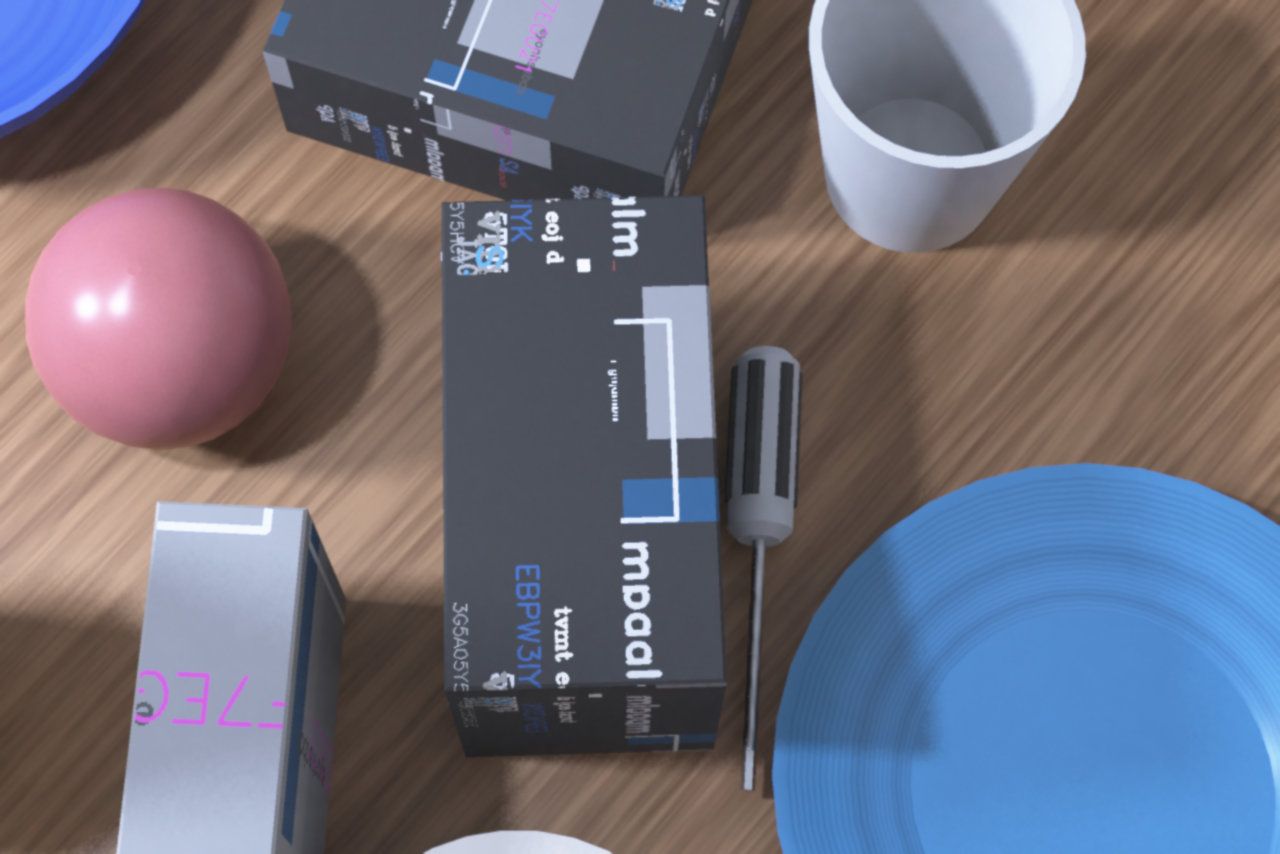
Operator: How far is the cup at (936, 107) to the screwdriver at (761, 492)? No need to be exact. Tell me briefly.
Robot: Taking depth into account, the cup at (936, 107) and the screwdriver at (761, 492) are 127 millimetres apart.
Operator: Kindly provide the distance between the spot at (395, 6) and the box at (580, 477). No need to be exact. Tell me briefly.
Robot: Going straight from the spot at (395, 6) to the box at (580, 477) covers 150 millimetres.
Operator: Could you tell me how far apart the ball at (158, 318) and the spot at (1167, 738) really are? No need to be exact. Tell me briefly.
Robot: distance from the ball at (158, 318) to the spot at (1167, 738) is roughly 273 millimetres
